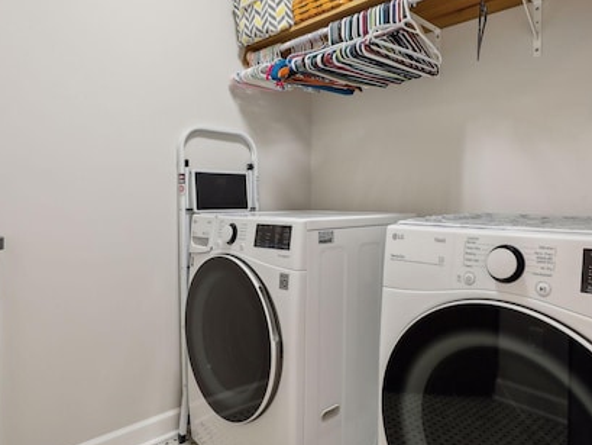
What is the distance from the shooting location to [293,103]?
89.6 inches

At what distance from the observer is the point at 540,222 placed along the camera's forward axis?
1.10 metres

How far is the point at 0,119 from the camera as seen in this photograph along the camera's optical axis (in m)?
1.44

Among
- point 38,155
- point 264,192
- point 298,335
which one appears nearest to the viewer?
point 298,335

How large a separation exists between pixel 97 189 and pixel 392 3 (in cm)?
125

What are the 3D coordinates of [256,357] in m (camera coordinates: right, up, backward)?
(-0.12, -0.43, -1.38)

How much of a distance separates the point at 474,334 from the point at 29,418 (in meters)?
1.49

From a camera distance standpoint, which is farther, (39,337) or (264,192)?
(264,192)

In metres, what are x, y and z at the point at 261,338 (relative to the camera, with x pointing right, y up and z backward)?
(-0.11, -0.36, -1.36)

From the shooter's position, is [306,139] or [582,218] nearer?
[582,218]

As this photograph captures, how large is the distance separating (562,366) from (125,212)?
152cm

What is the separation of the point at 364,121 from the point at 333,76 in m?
0.50

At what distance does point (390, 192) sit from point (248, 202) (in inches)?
26.3

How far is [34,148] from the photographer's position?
1500 mm

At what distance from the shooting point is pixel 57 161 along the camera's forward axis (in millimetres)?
1548

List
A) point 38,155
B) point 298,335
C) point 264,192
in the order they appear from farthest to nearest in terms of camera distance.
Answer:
1. point 264,192
2. point 38,155
3. point 298,335

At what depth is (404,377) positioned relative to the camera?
1.00 meters

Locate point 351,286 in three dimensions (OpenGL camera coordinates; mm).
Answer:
(184, -210, -1409)

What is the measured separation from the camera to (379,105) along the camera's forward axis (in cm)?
202

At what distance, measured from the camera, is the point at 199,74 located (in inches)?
74.9

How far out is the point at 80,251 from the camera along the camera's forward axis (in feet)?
5.28

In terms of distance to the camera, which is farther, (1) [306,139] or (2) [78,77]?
(1) [306,139]

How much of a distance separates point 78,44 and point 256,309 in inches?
45.3
